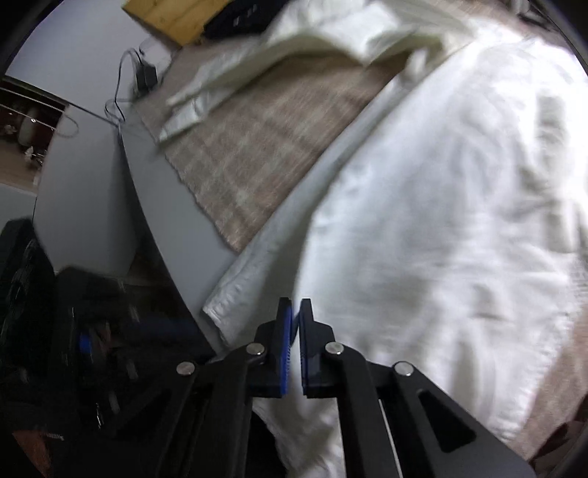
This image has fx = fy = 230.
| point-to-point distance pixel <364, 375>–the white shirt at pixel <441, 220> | 9.6 cm |
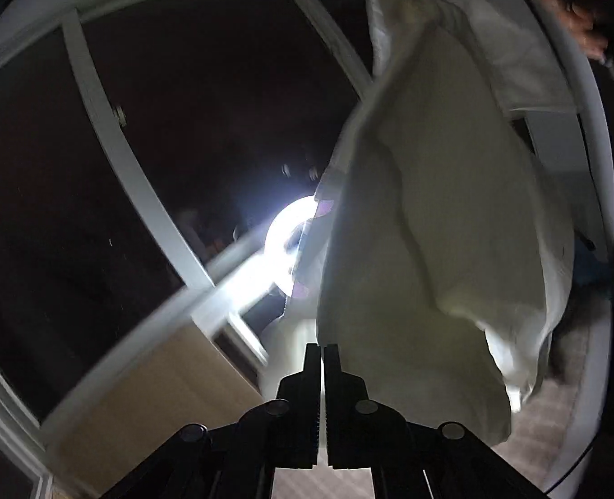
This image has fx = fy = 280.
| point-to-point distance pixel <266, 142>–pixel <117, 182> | 43.4 cm |
